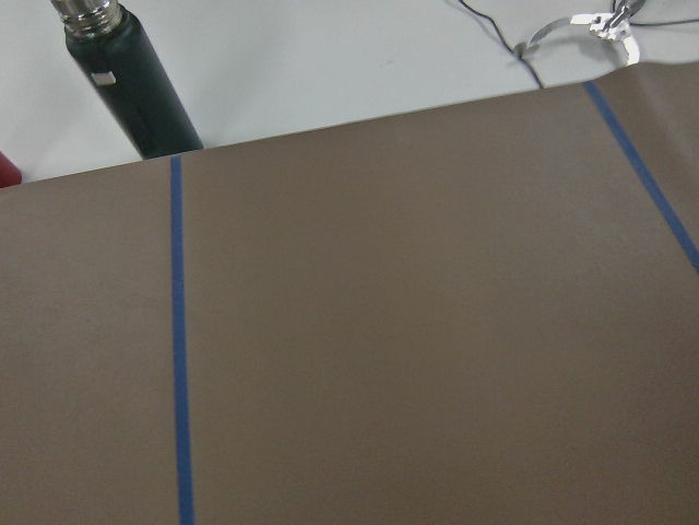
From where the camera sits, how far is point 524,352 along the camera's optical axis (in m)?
0.355

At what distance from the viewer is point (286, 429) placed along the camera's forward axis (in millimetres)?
361

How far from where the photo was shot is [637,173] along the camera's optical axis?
0.392 m

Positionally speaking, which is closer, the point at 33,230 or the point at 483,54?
the point at 33,230

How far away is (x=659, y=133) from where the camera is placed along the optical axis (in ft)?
1.317

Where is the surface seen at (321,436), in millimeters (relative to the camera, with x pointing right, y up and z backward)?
(-20, -120, -355)

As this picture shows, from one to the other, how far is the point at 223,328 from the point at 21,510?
190 millimetres

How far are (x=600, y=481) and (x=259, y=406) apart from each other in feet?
0.758

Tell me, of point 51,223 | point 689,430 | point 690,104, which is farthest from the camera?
point 51,223

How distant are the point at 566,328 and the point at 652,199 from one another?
12.4cm

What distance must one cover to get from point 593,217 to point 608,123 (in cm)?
8.8

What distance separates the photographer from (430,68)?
0.582 metres

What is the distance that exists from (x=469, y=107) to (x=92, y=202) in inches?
13.55

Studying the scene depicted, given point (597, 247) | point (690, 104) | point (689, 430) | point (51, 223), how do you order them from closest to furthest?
1. point (689, 430)
2. point (597, 247)
3. point (690, 104)
4. point (51, 223)

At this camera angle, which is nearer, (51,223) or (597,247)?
(597,247)

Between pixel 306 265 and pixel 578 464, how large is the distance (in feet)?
0.774

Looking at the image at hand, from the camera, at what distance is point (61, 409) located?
1.274ft

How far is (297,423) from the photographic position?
36.1 centimetres

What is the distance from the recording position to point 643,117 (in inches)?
16.09

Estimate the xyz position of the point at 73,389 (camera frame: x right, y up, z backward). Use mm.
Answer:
(-214, -96, -393)

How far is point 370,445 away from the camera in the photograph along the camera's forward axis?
34.7 cm

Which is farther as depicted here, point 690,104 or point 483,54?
point 483,54

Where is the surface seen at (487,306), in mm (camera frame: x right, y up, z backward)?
(100, -30, -371)
